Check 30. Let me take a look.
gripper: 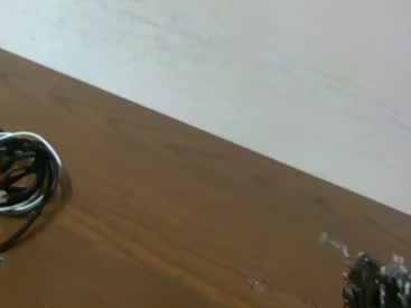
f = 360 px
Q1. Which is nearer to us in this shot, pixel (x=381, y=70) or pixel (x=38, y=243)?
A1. pixel (x=38, y=243)

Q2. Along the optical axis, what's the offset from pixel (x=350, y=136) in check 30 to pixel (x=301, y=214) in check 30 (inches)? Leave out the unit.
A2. -3.5

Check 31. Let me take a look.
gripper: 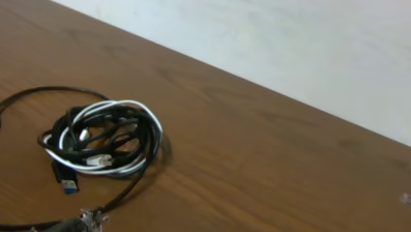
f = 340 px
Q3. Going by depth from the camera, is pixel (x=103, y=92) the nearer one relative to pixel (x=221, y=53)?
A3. Yes.

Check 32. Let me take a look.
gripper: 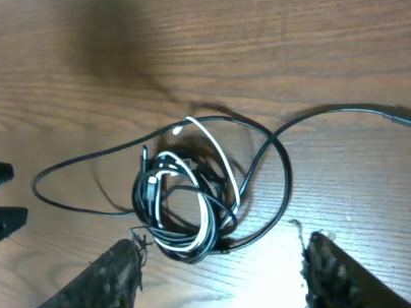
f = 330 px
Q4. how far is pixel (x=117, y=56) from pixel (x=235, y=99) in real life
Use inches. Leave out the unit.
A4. 6.4

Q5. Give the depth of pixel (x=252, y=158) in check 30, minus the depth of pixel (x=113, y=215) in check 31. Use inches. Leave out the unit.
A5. 11.7

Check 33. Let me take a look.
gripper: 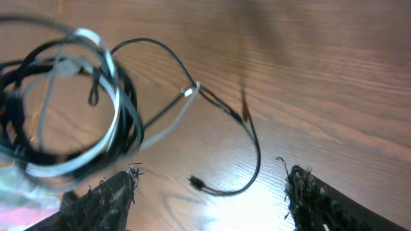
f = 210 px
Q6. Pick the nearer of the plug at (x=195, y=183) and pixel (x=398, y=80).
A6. pixel (x=398, y=80)

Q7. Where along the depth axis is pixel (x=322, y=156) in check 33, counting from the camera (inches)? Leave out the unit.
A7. 11.4

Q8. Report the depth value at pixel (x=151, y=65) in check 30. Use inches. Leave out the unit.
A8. 24.2

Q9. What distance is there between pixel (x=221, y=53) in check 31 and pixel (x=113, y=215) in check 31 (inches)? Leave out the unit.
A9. 16.4

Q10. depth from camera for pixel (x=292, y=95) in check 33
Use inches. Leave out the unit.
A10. 12.5

